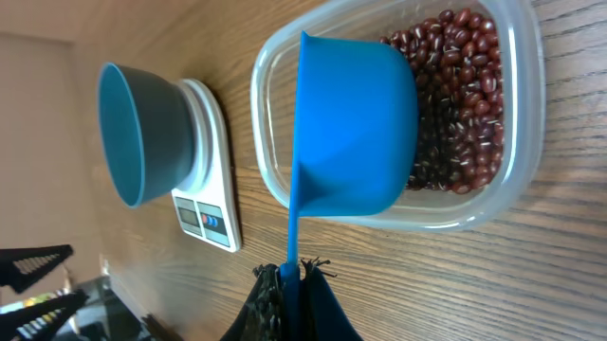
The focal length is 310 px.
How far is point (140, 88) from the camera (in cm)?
30.8
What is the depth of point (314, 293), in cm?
7.1
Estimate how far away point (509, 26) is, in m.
0.104
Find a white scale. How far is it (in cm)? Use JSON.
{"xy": [203, 194], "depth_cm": 39.9}
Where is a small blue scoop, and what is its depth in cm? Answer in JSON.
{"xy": [357, 95], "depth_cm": 11.5}
